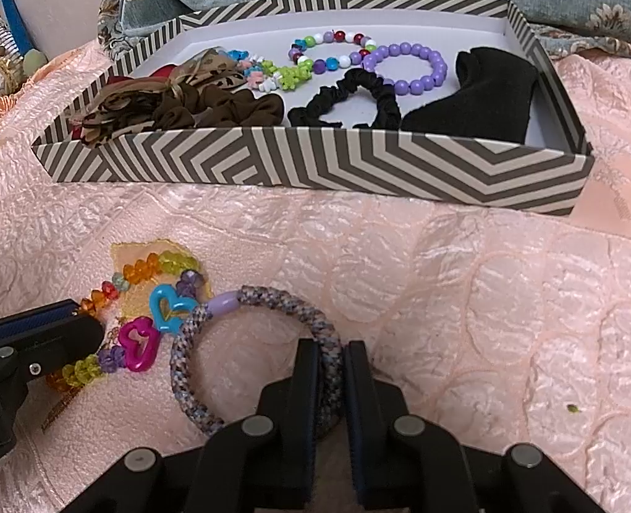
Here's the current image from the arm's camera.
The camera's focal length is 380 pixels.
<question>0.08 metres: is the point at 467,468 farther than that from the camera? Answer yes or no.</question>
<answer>No</answer>
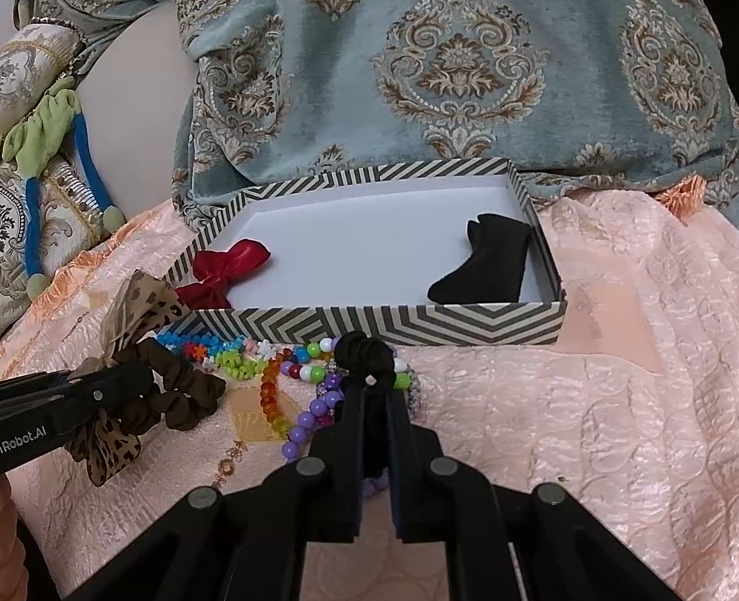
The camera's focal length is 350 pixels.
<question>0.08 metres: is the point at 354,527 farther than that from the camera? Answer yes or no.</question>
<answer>No</answer>
